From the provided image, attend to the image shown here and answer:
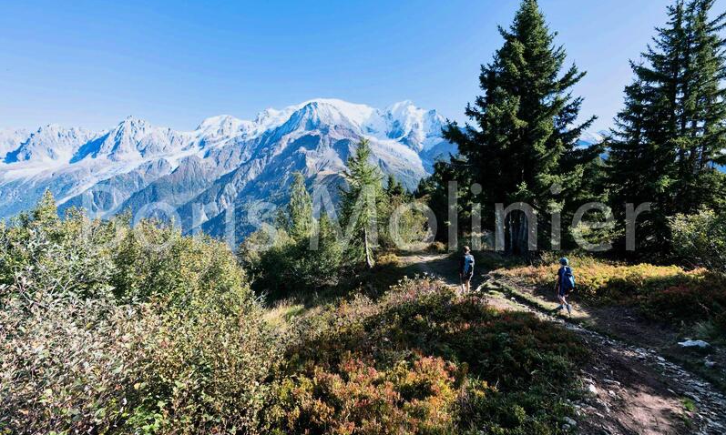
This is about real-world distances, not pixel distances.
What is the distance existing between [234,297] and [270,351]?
6142 millimetres

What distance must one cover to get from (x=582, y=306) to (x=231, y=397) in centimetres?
1380

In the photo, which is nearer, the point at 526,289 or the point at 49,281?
the point at 49,281

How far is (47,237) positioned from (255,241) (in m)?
39.6

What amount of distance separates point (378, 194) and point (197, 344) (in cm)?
2075

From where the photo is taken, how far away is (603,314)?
11.9 m

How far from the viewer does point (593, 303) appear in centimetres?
1296

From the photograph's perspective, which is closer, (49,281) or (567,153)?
(49,281)

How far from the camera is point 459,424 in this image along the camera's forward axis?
19.3 ft

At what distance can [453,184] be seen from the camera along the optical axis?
3026 centimetres

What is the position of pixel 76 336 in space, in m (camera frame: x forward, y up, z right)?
(4.20, -1.63, -3.93)

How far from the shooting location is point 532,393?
651 centimetres

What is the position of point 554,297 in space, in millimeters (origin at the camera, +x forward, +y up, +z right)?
(14273, -3733, 8959)

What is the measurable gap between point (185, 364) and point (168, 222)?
11.5 metres

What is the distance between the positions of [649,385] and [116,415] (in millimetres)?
10423

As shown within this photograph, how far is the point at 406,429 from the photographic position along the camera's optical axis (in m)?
5.61

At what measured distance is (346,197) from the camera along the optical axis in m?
25.4

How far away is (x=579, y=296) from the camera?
13.8 meters

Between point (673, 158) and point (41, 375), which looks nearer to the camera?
point (41, 375)

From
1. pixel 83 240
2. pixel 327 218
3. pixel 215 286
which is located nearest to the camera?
pixel 83 240

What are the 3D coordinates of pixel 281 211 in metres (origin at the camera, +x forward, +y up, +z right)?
(45.31, 0.86, -11.96)

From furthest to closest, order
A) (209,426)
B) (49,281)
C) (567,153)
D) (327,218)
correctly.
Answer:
1. (327,218)
2. (567,153)
3. (49,281)
4. (209,426)

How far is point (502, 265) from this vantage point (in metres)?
19.8
